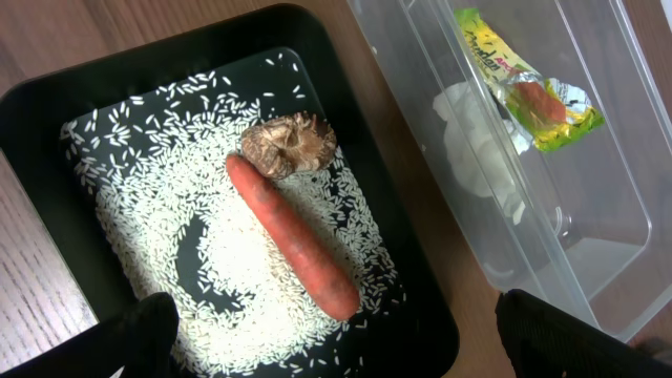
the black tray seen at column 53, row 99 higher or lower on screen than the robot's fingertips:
higher
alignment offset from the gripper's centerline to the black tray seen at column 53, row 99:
left: 15.9cm, up: 3.5cm
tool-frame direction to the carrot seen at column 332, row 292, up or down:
down
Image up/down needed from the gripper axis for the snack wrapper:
up
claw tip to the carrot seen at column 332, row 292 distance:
13.3cm
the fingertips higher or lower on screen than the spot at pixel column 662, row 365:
higher
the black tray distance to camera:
18.8cm
